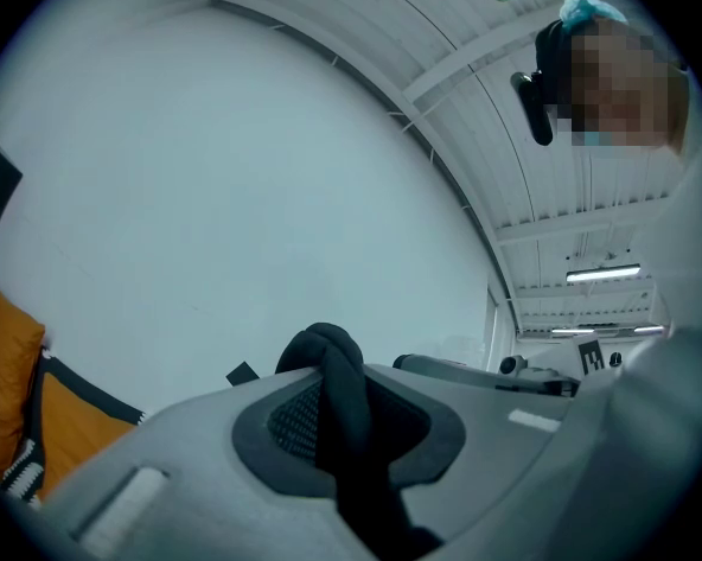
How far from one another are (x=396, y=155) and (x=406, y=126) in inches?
16.53

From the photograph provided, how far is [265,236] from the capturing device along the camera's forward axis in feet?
1.800

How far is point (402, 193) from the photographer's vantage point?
104.6cm

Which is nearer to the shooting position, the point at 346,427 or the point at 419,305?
the point at 346,427

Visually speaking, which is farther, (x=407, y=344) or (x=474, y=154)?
(x=474, y=154)

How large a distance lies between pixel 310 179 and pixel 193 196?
0.437 m

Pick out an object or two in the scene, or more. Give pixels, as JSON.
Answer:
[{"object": "bunched black backpack strap", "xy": [326, 351]}]

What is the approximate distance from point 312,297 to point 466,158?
1.892 meters

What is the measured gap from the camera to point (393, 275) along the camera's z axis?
90.6 cm

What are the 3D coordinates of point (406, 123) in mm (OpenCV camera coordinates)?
(463, -1275, 1157)

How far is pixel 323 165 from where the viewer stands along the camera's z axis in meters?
0.713

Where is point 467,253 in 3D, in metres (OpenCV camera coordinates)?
(1.186, -0.275, 1.641)

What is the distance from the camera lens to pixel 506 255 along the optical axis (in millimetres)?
2228

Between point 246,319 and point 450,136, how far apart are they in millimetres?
1996

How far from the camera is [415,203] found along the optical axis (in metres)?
1.126

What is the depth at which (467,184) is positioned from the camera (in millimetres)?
1414

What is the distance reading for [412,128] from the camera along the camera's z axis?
3.903 ft

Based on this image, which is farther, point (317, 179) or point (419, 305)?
point (419, 305)
